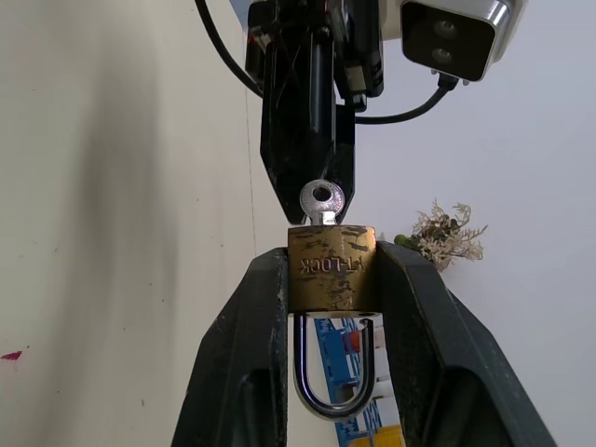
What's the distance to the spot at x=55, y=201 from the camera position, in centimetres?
Roughly 16.6 centimetres.
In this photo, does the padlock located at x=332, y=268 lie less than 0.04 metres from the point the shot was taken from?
No.
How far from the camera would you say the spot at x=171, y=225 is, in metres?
Roughly 0.256 metres.
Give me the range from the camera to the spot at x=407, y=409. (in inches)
Roughly 2.7 inches.
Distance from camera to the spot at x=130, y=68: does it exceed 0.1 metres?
Yes.
